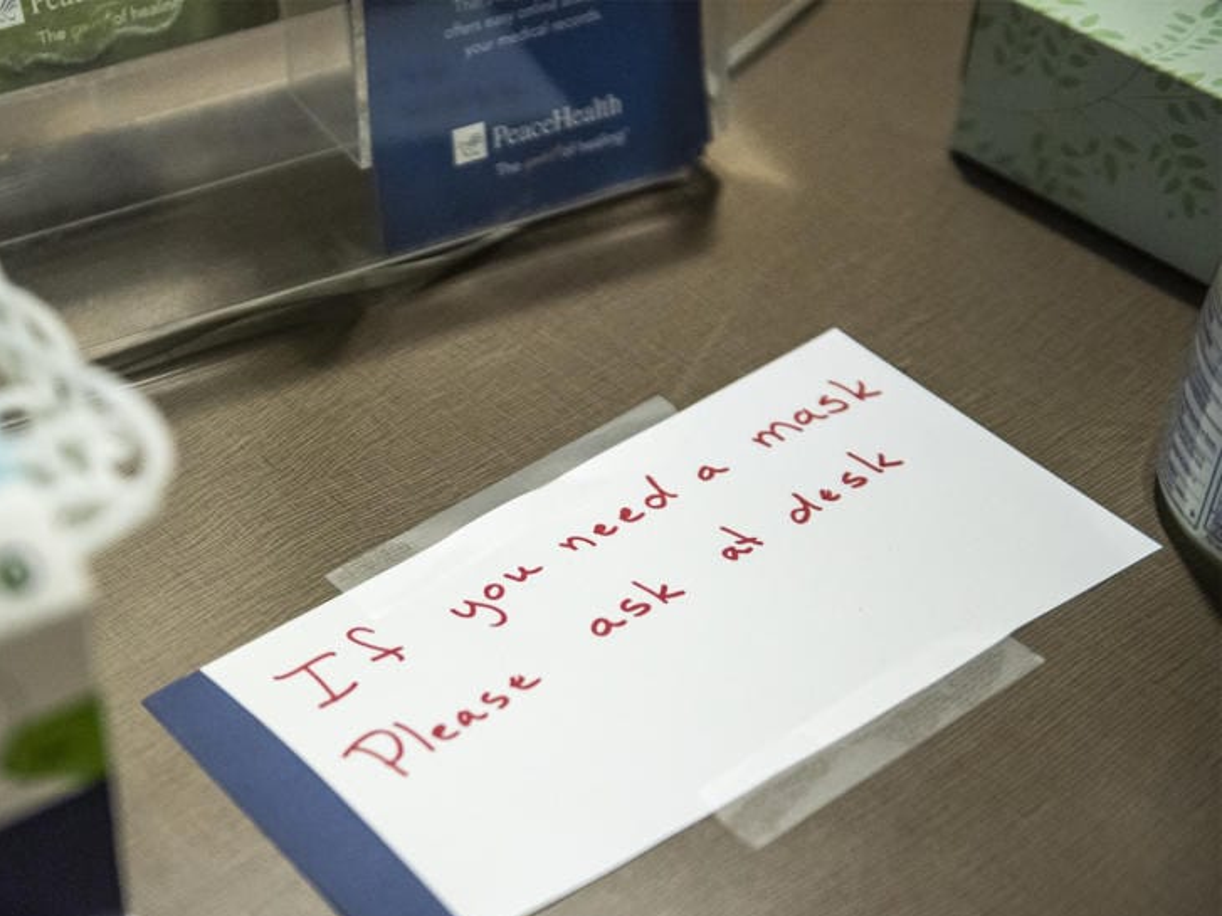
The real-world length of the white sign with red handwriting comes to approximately 20 cm.
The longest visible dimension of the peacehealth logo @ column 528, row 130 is 5 cm.
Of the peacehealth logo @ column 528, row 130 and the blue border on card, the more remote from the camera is the peacehealth logo.
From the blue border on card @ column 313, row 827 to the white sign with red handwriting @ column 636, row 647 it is 9 cm.
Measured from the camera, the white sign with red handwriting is 67 cm away.
